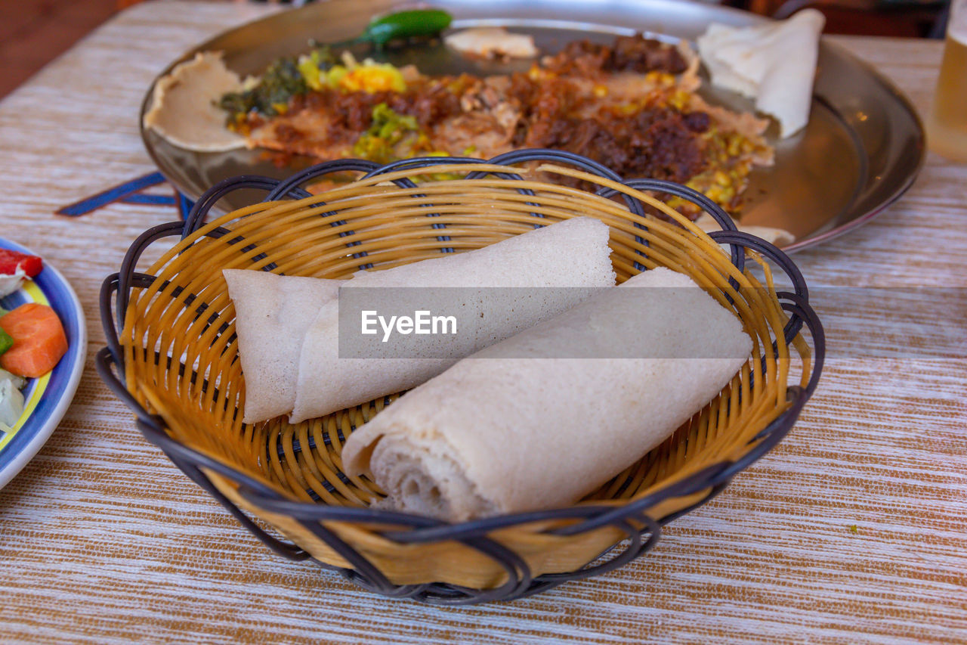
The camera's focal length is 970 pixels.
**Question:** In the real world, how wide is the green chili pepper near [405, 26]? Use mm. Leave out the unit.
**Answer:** 18

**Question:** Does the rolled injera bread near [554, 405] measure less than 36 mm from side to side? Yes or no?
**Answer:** no

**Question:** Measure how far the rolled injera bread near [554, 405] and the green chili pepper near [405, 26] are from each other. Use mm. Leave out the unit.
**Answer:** 456

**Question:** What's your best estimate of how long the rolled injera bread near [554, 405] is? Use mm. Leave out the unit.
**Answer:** 127

